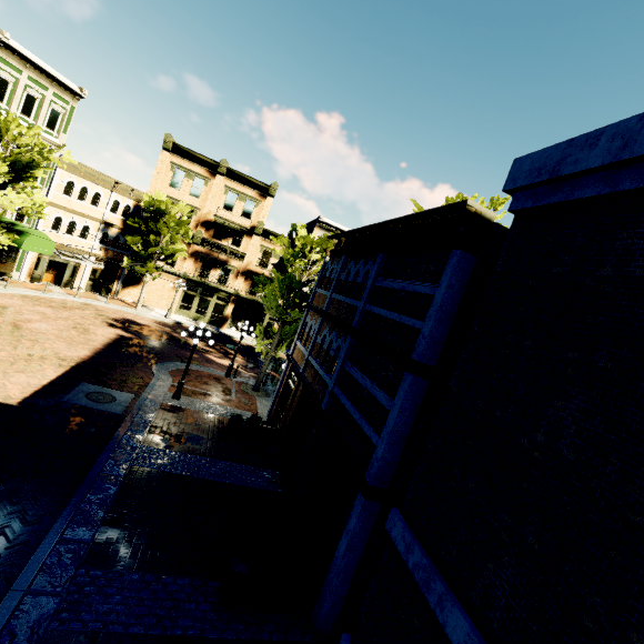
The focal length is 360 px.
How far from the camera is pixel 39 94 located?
23.4 metres

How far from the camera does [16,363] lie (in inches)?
585

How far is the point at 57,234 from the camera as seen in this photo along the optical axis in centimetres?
2756

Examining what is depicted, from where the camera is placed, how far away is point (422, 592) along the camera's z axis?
564 cm

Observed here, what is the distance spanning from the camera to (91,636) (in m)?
6.38

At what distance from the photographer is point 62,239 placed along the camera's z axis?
28.0 meters

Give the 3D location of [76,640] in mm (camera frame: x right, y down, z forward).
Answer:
(-4113, 5323, 6250)

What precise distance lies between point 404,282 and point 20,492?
10722mm

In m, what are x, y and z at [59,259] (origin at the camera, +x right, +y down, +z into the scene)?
(-20.59, -4.96, 28.45)

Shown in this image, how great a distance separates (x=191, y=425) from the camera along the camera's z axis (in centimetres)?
1474

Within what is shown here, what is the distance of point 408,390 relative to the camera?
746cm

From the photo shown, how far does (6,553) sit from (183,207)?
28684mm

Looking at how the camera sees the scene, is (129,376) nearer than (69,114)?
Yes

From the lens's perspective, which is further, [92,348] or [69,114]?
[69,114]

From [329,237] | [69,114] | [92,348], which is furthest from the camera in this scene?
[69,114]

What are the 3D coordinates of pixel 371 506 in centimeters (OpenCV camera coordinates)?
(107, 396, 771)

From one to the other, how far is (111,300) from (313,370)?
24961 mm

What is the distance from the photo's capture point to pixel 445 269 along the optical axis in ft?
24.6

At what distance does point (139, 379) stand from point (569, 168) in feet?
60.5

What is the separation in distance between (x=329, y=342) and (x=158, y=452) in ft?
22.6

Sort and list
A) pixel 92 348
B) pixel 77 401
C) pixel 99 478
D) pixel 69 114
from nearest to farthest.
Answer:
1. pixel 99 478
2. pixel 77 401
3. pixel 92 348
4. pixel 69 114

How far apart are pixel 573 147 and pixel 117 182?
3283cm

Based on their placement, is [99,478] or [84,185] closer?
[99,478]
